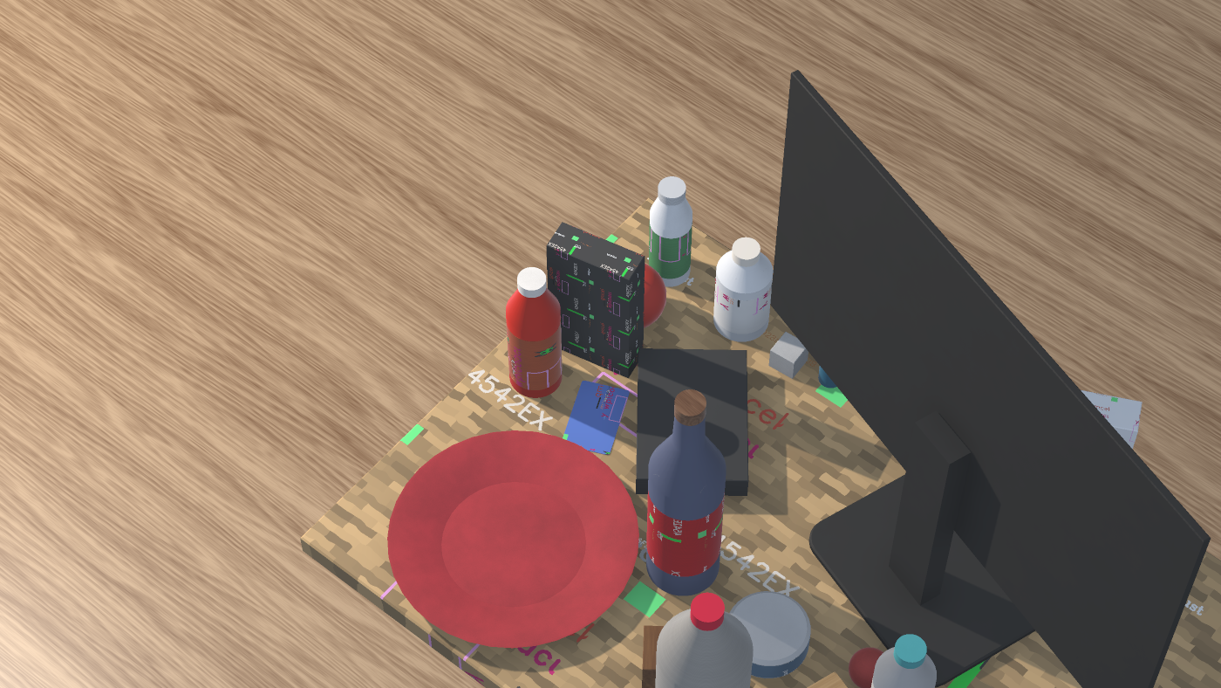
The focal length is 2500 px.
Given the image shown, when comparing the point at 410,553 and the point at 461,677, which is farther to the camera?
the point at 461,677

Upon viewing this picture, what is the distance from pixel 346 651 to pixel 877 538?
96.7cm

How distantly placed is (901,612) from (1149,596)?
16.96 inches

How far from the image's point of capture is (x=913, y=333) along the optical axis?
2336 millimetres

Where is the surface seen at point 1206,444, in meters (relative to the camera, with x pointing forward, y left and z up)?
(3.491, -0.833, -0.141)

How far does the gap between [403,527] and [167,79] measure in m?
1.489

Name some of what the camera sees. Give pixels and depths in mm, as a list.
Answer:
- monitor (966,440): 2338 mm
- box (597,298): 2631 mm

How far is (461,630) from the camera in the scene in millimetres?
2527

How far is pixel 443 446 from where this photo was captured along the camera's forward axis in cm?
267.4

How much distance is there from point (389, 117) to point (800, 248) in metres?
1.474

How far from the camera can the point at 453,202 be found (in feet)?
12.264

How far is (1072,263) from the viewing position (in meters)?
3.673

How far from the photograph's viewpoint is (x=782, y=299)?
8.459ft

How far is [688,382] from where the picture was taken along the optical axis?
2.684 m

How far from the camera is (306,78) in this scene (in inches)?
152.69

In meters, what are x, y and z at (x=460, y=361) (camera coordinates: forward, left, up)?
(3.571, 0.214, -0.026)

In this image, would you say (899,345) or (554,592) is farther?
(554,592)

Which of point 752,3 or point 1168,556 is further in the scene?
point 752,3
